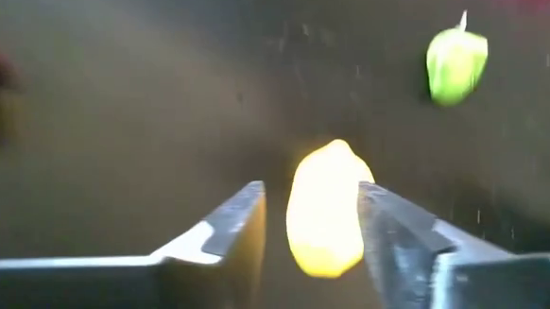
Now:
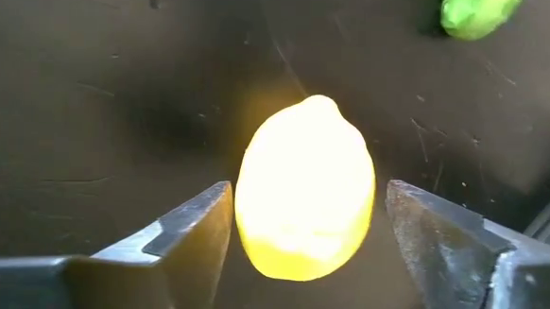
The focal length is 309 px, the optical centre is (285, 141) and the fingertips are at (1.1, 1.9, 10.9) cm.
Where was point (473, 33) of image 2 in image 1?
[450, 99]
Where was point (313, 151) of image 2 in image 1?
[334, 176]
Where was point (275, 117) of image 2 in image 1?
[309, 157]
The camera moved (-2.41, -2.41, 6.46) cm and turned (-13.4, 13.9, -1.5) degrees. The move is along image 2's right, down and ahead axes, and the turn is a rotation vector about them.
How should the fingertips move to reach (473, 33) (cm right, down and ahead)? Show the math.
Same point in image 1: (450, 99)
Lens distortion: small
With the camera's turn undone = (450, 99) rotated by (13.4, -13.9, 1.5) degrees = (371, 32)
Shift in x = 371 − 473 = -102 px
Pixels from centre = 371 − 285 = 86 px
Depth = (focal length × move right − pixels from centre × move ahead) / shift = (309 × (-2.41) − 86 × 6.46) / (-102) = (-744.69 − 555.56) / (-102) = -1300.25 / (-102) = 12.7 cm
Right of the camera = (x − centre x) × depth / focal length = (473 − 285) × 12.7 / 309 = 7.7 cm
Down from the camera = (y − centre y) × depth / focal length = (33 − 141) × 12.7 / 309 = -4.4 cm
Offset = (right, down, depth) − fingertips = (7.7, -4.4, 12.7) − (1.1, 1.9, 10.9) = (6.6, -6.3, 1.8) cm
Between the fingers? no
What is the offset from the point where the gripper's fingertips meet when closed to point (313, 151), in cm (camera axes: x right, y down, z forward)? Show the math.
Same point in image 1: (334, 176)
Lens distortion: small
With the camera's turn undone = (334, 176) rotated by (13.4, -13.9, 1.5) degrees = (258, 103)
Shift in x = 258 − 313 = -55 px
Pixels from centre = 258 − 285 = -27 px
Depth = (focal length × move right − pixels from centre × move ahead) / shift = (309 × (-2.41) − (-27) × 6.46) / (-55) = (-744.69 − (-174.42)) / (-55) = -570.27 / (-55) = 10.4 cm
Right of the camera = (x − centre x) × depth / focal length = (313 − 285) × 10.4 / 309 = 0.9 cm
Down from the camera = (y − centre y) × depth / focal length = (151 − 141) × 10.4 / 309 = 0.3 cm
Offset = (right, down, depth) − fingertips = (0.9, 0.3, 10.4) − (1.1, 1.9, 10.9) = (-0.2, -1.6, -0.5) cm
Between the fingers? maybe
